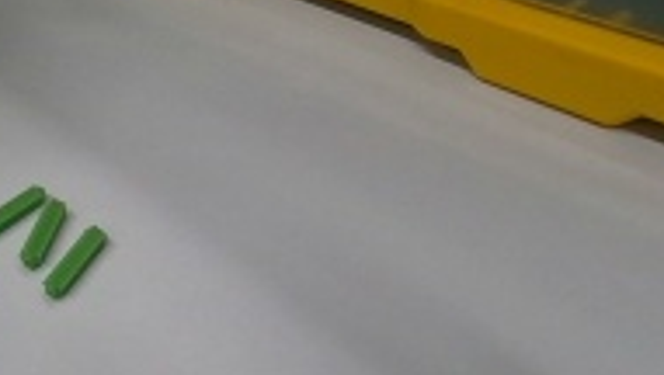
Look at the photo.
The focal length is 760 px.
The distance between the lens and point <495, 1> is 266 mm.
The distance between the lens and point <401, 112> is 263 mm.
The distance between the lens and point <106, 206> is 232 mm.
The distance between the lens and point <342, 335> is 189 mm.
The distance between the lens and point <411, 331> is 188 mm.
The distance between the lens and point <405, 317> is 192 mm.
